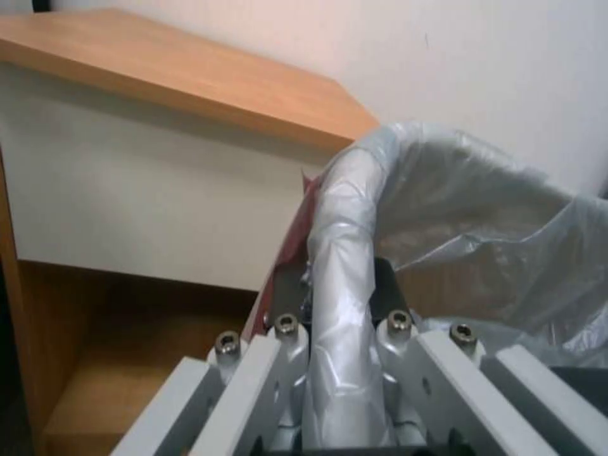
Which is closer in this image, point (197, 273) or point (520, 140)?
point (197, 273)

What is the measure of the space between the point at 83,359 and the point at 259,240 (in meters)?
0.36

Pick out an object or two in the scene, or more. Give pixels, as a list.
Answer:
- trash can (345, 209)

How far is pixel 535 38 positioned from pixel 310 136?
2.160ft

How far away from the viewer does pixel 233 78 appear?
368 mm

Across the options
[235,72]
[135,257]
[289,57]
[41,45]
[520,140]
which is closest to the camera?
[41,45]

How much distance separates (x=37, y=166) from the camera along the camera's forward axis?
0.28m

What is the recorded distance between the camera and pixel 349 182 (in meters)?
0.13

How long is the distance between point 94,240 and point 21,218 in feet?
0.21

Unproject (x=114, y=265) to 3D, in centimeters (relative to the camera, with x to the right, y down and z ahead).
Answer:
(-20.6, 2.7, 33.4)

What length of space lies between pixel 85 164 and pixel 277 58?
39.5 cm

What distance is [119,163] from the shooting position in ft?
0.97

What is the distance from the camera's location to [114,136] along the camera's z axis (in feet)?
0.94

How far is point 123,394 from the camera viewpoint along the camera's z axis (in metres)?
0.47

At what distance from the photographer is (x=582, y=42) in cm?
68.0

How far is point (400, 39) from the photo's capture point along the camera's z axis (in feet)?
2.02

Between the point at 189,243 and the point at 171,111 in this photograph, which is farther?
the point at 189,243

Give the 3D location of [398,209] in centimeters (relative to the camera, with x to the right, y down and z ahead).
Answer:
(4.8, -0.9, 15.9)
